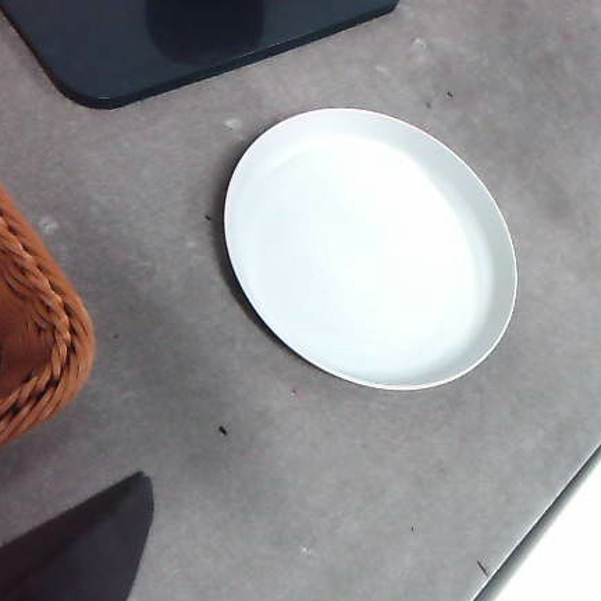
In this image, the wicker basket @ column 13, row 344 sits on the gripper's left.
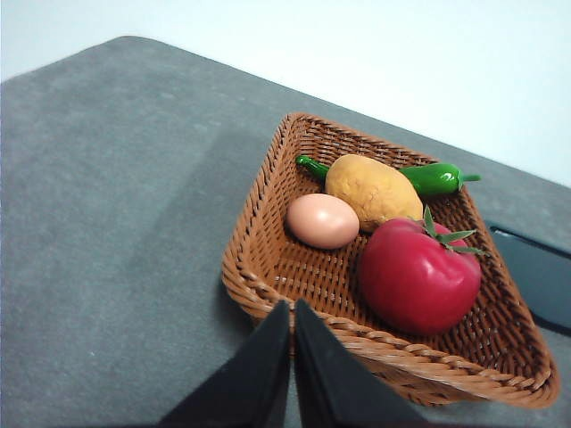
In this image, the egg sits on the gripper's right.
